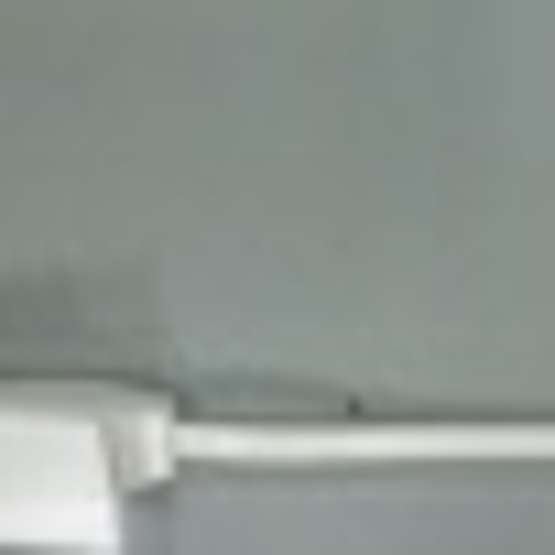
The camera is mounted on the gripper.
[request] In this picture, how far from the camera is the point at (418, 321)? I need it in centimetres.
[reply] 33.7
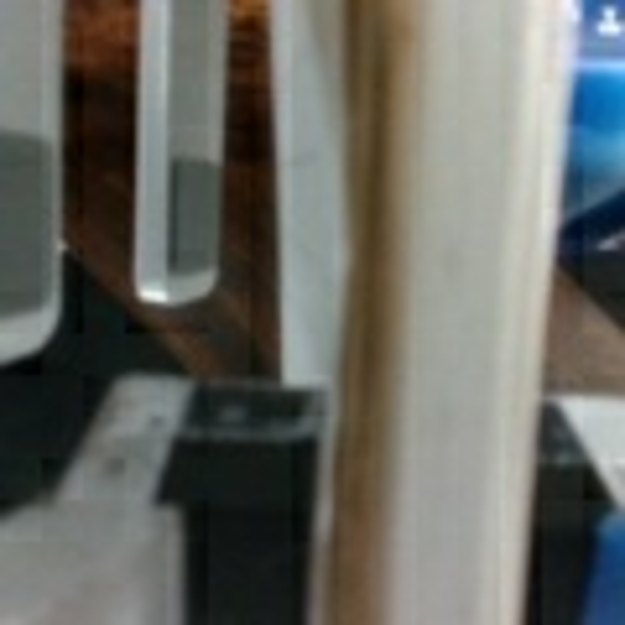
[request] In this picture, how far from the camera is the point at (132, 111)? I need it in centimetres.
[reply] 31.1
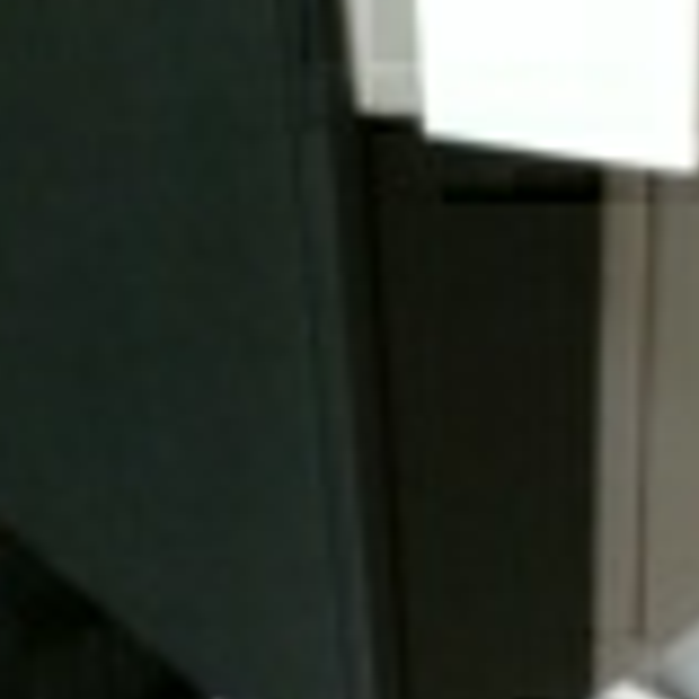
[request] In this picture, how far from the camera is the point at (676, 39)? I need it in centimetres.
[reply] 11.6
